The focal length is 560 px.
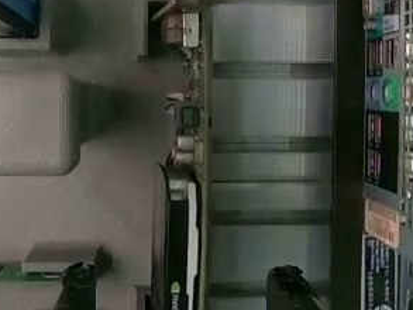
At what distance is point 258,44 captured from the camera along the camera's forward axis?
29.6cm

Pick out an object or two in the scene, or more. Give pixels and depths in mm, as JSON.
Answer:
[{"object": "gpu", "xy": [176, 251], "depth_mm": 221}, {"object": "tray", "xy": [25, 208], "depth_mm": 287}]

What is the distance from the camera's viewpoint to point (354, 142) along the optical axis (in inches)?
11.40

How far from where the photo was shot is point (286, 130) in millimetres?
303

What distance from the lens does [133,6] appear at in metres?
0.282

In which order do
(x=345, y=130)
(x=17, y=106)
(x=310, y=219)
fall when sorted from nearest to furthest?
(x=17, y=106) → (x=345, y=130) → (x=310, y=219)

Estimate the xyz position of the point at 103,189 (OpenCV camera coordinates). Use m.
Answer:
(-0.054, 0.018, 0.291)

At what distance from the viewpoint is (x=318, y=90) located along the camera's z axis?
30.1 centimetres

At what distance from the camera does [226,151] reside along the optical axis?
30.2cm

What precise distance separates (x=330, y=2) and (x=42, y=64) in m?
0.155

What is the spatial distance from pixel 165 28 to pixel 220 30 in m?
0.062

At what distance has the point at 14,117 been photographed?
0.481ft

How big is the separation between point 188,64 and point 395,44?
9.4cm

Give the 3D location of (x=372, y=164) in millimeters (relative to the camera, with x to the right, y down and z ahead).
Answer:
(81, 4, 282)

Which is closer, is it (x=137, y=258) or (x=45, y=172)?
(x=45, y=172)

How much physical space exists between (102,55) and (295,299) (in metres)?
0.189

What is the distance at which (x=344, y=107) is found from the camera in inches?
11.30

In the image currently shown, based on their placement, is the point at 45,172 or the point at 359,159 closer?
the point at 45,172
